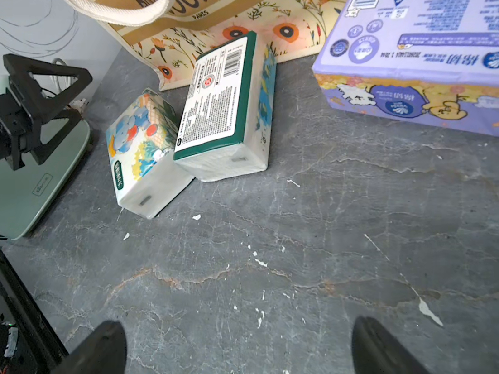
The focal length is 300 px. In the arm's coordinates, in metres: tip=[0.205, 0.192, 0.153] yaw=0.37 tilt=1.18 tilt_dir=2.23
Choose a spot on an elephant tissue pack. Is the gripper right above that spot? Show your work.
Elephant tissue pack: at (142, 134)
Spot straight below the gripper: (368, 366)
Offset right in the image ≈ -0.194 m
Offset up in the image ≈ 0.222 m
Image right, in the arm's axes = (cos(yaw), sin(yaw)) = (cos(0.37), sin(0.37)) = (0.932, 0.362)
Image up, in the arm's axes = (-sin(yaw), cos(yaw)) = (-0.362, 0.932)
Move = offset right · image right + offset up · image up = -0.194 · (0.932, 0.362) + 0.222 · (-0.362, 0.932) = (-0.261, 0.137) m
New position = tip + move = (0.205, 0.192) + (-0.261, 0.137) = (-0.056, 0.329) m
Distance to move = √((-0.261)² + 0.137²) = 0.295 m
Lined up (within 0.02 m)? 0.295 ≥ 0.02, so no
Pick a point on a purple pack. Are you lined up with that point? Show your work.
Purple pack: at (432, 55)
Spot straight below the gripper: (368, 366)
Offset right in the image ≈ 0.093 m
Offset up in the image ≈ 0.153 m
Image right, in the arm's axes = (cos(yaw), sin(yaw)) = (cos(0.37), sin(0.37)) = (0.932, 0.362)
Image up, in the arm's axes = (-sin(yaw), cos(yaw)) = (-0.362, 0.932)
Move = offset right · image right + offset up · image up = 0.093 · (0.932, 0.362) + 0.153 · (-0.362, 0.932) = (0.031, 0.176) m
New position = tip + move = (0.205, 0.192) + (0.031, 0.176) = (0.236, 0.368) m
Distance to move = √(0.031² + 0.176²) = 0.179 m
Lined up (within 0.02 m)? 0.179 ≥ 0.02, so no
